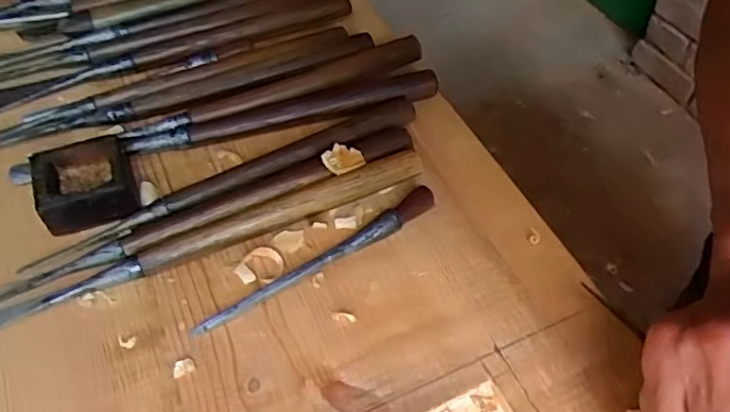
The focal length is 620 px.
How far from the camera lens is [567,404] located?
28.3cm

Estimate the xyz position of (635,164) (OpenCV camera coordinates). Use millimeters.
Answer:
(540, -84, 1241)

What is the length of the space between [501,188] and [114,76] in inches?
10.61

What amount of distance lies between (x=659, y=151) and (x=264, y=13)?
1052 mm

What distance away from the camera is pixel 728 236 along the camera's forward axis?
11.03 inches

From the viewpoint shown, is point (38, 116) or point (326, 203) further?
point (38, 116)

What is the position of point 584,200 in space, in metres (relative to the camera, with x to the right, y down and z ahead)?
(0.420, -0.011, 1.189)

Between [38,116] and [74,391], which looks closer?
[74,391]

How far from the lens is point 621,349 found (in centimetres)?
29.7

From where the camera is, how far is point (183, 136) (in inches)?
14.88

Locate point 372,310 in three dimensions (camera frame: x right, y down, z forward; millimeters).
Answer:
(4, 53, 313)

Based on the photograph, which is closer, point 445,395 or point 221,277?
point 445,395

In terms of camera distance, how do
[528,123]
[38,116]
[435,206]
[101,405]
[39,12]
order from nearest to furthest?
[101,405]
[435,206]
[38,116]
[39,12]
[528,123]

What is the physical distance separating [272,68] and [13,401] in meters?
0.243

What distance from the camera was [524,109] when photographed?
1268mm

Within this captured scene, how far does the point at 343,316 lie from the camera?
1.015ft

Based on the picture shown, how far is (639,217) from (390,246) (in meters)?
0.987

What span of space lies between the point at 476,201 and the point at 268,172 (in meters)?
0.121

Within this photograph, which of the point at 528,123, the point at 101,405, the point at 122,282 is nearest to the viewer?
the point at 101,405

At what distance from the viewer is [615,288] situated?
1.022m

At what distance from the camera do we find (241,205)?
341 mm

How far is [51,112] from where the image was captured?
394 mm

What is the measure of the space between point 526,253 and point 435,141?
0.095 metres
